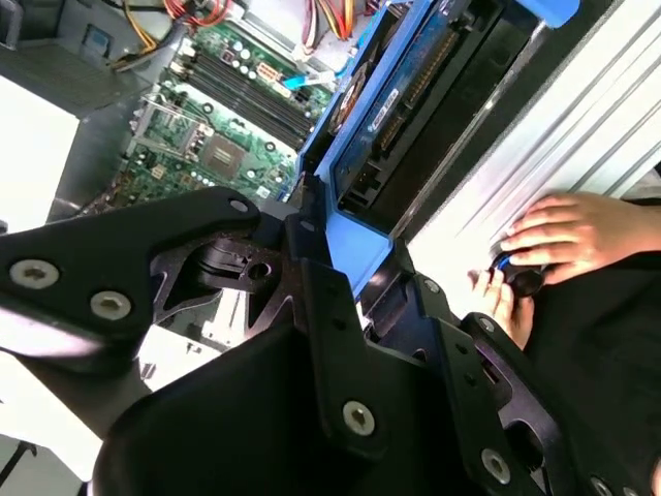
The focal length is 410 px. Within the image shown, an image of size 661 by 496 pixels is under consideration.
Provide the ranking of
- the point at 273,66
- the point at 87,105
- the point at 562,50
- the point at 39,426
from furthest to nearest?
the point at 273,66 → the point at 87,105 → the point at 562,50 → the point at 39,426

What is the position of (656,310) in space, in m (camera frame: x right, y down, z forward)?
(0.522, 0.103, 0.645)

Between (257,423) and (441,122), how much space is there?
109 millimetres

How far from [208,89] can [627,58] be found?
0.44 meters

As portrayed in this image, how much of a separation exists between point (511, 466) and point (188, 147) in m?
0.44

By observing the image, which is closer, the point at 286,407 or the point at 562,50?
the point at 286,407

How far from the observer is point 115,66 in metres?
0.39

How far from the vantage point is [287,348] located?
0.263ft

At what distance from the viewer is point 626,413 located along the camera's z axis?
0.65 metres

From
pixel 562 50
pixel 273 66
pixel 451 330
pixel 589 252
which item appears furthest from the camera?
pixel 589 252

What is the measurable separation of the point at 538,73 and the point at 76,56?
396 millimetres

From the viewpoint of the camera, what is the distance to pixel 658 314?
644 millimetres

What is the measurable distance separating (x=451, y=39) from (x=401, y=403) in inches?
4.12

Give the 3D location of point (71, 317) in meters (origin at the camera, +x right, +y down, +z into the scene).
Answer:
(-0.038, 0.011, 0.061)

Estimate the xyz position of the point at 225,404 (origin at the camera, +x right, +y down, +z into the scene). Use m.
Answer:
(-0.016, 0.025, 0.064)

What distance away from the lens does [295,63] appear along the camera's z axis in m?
0.41

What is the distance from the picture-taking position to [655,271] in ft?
2.21

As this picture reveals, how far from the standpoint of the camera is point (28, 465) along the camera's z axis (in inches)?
46.15

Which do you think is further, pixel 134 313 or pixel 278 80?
pixel 278 80

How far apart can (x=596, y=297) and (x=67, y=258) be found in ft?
2.40

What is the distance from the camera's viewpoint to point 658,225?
47.3cm

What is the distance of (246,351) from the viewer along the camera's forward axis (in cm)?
7.5

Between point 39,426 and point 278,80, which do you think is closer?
point 39,426
